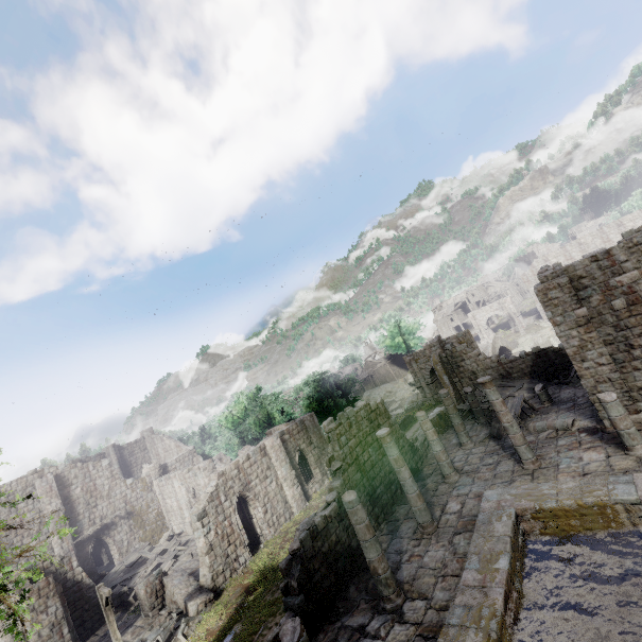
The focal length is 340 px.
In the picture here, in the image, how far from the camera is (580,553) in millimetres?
9457

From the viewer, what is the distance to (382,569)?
10.3m

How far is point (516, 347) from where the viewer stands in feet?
177

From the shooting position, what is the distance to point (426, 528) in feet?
42.5

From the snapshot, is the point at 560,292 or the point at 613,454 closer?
the point at 613,454

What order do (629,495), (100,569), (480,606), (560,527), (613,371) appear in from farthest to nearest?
(100,569) > (613,371) > (560,527) > (629,495) > (480,606)

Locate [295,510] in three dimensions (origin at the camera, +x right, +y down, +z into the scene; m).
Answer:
(-1.92, 14.41, 25.86)

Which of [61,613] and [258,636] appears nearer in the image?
[258,636]

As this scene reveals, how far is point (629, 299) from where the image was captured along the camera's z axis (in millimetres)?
13482

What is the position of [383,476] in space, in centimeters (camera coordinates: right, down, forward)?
(300, 750, 1637)

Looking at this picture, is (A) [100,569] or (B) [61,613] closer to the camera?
(B) [61,613]

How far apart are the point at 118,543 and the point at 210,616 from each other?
865 inches

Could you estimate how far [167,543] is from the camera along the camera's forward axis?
3106 centimetres

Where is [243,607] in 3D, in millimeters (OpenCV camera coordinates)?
(-3941, 14619, 17465)

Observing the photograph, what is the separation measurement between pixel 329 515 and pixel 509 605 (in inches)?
242

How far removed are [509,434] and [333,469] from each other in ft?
24.4

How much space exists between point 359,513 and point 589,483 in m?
7.48

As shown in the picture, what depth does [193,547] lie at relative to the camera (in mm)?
30111

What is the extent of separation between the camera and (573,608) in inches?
322

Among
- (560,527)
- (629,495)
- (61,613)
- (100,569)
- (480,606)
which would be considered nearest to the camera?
(480,606)

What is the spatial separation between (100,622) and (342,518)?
22358mm

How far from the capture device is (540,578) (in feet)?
30.6

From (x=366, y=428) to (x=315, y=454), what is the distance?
1475 cm
